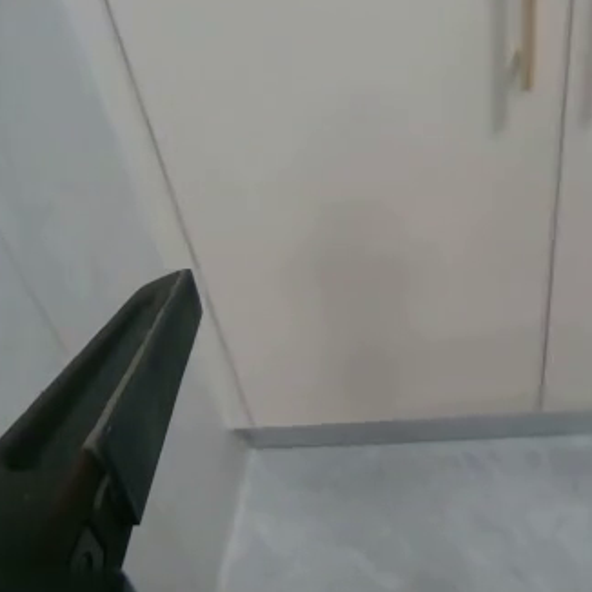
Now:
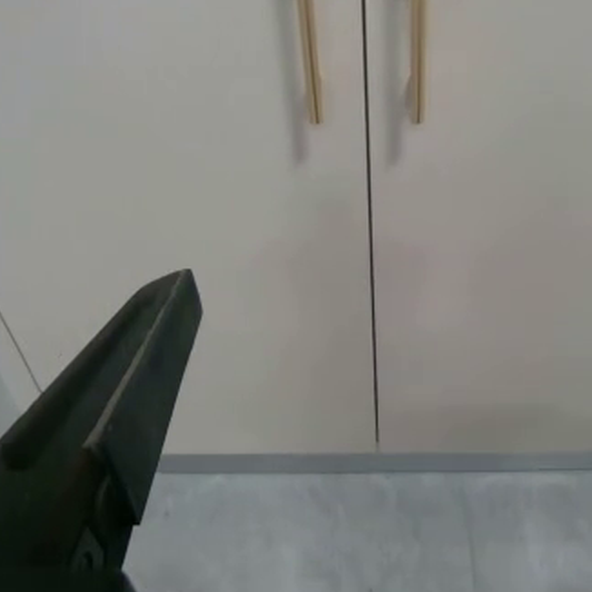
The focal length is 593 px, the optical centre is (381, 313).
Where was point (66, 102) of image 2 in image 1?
[298, 85]
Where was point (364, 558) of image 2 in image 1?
[528, 510]
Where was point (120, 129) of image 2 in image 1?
[342, 107]
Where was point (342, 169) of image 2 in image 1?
[537, 132]
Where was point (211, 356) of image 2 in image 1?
[393, 321]
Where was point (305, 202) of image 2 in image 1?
[500, 165]
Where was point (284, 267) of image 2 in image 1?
[472, 229]
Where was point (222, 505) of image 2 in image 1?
[383, 471]
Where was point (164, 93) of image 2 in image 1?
[387, 71]
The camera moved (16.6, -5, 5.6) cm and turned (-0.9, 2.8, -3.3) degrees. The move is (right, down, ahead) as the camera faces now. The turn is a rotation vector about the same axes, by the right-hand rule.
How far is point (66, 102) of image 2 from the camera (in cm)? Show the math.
In image 1: (298, 85)
Lens distortion: small
Corrected for the turn = (298, 85) rotated by (0.9, -2.8, 3.3) degrees = (281, 67)
Shift in x = 281 - 66 = 215 px
Pixels from centre = 281 - 381 = -100 px
Depth = (focal length * move right - pixels from centre * move ahead) / shift = (593 * 16.6 - (-100) * 5.6) / 215 = (9843.8 - (-560)) / 215 = 10403.8 / 215 = 48.4 cm
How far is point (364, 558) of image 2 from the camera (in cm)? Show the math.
In image 1: (528, 510)
Lens distortion: small
Corrected for the turn = (528, 510) rotated by (0.9, -2.8, 3.3) degrees = (486, 505)
Shift in x = 486 - 364 = 122 px
Pixels from centre = 486 - 381 = 105 px
Depth = (focal length * move right - pixels from centre * move ahead) / shift = (593 * 16.6 - 105 * 5.6) / 122 = (9843.8 - 588) / 122 = 9255.8 / 122 = 75.9 cm
